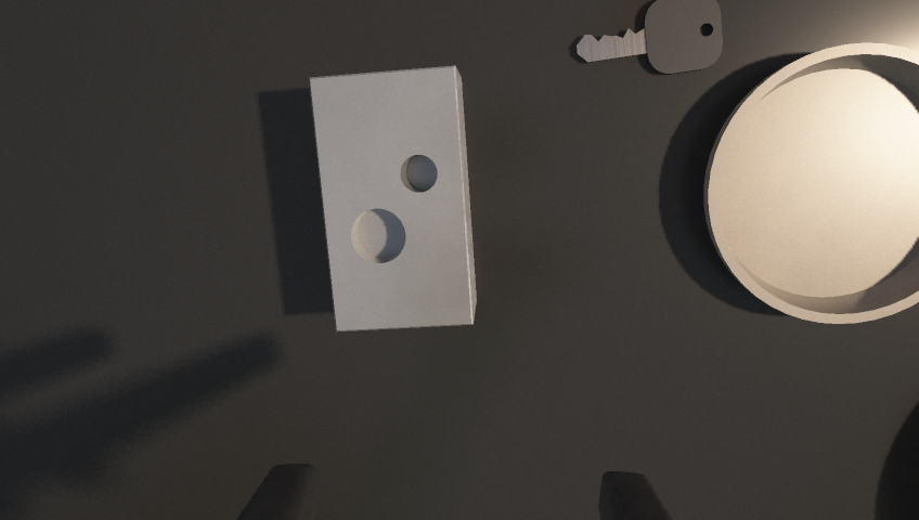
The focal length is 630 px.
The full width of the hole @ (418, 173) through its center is 1.1 centimeters.
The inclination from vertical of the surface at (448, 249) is 90°.
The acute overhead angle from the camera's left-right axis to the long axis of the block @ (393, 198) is 86°.
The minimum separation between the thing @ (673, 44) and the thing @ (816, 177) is 1.4 centimeters.
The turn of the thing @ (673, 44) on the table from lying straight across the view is 8°.
